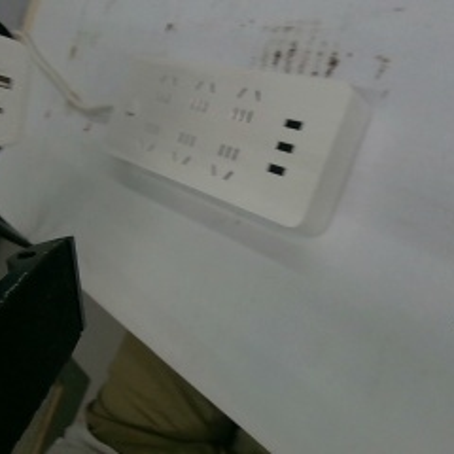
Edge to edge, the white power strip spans three inches.
